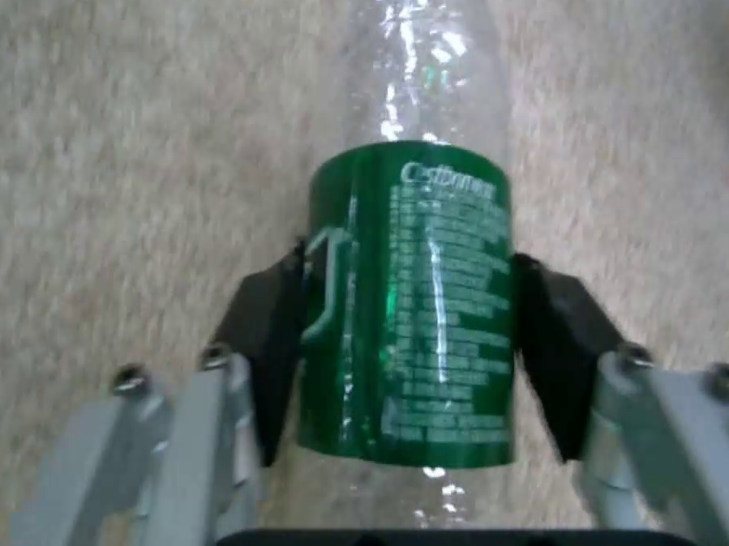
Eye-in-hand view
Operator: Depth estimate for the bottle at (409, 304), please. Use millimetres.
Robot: 88 mm.
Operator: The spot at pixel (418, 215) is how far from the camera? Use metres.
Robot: 0.091 m.
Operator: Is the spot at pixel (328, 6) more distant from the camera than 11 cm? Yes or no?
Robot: Yes.
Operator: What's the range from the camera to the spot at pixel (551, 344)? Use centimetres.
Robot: 9.4 cm.
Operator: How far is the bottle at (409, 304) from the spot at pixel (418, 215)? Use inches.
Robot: 0.6 in.
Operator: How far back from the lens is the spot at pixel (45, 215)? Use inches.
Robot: 4.1 in.
